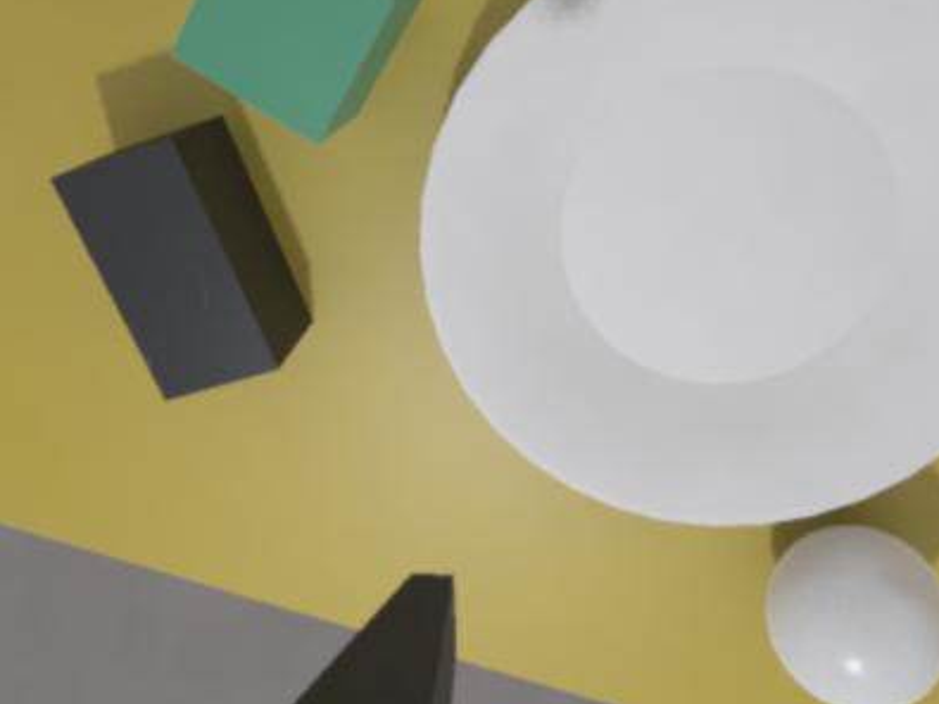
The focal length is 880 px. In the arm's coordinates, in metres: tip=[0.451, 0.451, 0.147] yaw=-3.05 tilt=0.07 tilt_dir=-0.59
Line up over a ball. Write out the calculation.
Ball: pixel (859, 619)
Spot straight below the gripper: (672, 285)
Offset right in the image ≈ 0.047 m
Offset up in the image ≈ -0.072 m
Image right, in the arm's axes = (cos(yaw), sin(yaw)) = (cos(-3.05), sin(-3.05)) = (-0.996, -0.091)
Image up, in the arm's axes = (-sin(yaw), cos(yaw)) = (0.091, -0.996)
Move = offset right × image right + offset up × image up = 0.047 × (-0.996, -0.091) + (-0.072) × (0.091, -0.996) = (-0.053, 0.067) m
Target = tip + move = (0.451, 0.451) + (-0.053, 0.067) = (0.398, 0.518) m
Length of the move = √((-0.053)² + 0.067²) = 0.085 m
Lined up to begin with (within 0.02 m)? 0.085 ≥ 0.02, so no
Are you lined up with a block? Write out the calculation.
Block: pixel (295, 20)
Spot straight below the gripper: (672, 285)
Offset right in the image ≈ -0.082 m
Offset up in the image ≈ 0.067 m
Image right, in the arm's axes = (cos(yaw), sin(yaw)) = (cos(-3.05), sin(-3.05)) = (-0.996, -0.091)
Image up, in the arm's axes = (-sin(yaw), cos(yaw)) = (0.091, -0.996)
Move = offset right × image right + offset up × image up = -0.082 × (-0.996, -0.091) + 0.067 × (0.091, -0.996) = (0.088, -0.059) m
Target = tip + move = (0.451, 0.451) + (0.088, -0.059) = (0.539, 0.392) m
Length of the move = √(0.088² + (-0.059)²) = 0.106 m
Lined up (within 0.02 m)? 0.106 ≥ 0.02, so no
